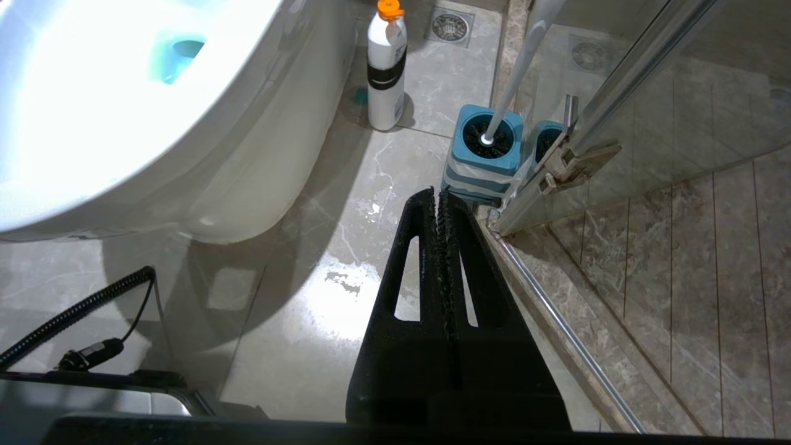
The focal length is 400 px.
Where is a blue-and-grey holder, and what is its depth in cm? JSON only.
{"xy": [486, 154], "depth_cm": 60.1}
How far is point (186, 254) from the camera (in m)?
0.729
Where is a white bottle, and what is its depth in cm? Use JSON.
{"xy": [385, 68], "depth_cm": 63.3}
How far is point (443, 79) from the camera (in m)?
0.854
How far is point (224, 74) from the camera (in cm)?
33.9
